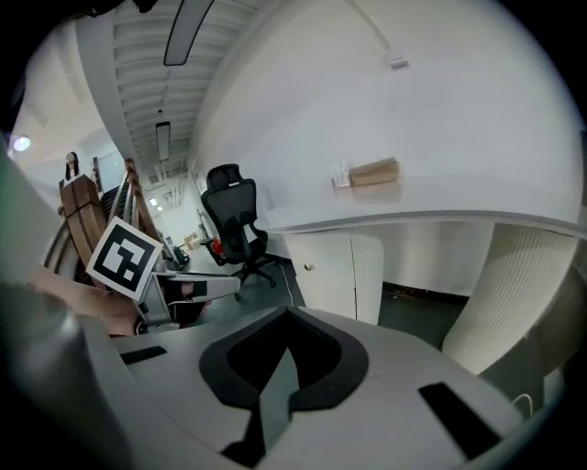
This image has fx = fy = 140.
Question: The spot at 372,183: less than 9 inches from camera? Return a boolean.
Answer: False

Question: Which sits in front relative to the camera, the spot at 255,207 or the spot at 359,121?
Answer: spot at 359,121

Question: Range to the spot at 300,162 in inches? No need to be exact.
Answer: 34

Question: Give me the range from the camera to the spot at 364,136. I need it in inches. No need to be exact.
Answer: 22

